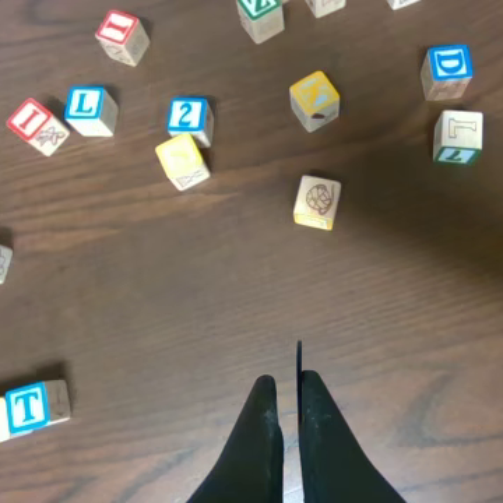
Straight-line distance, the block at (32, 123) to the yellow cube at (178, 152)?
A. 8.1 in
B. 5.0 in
B.
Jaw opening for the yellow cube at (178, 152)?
1.2 in
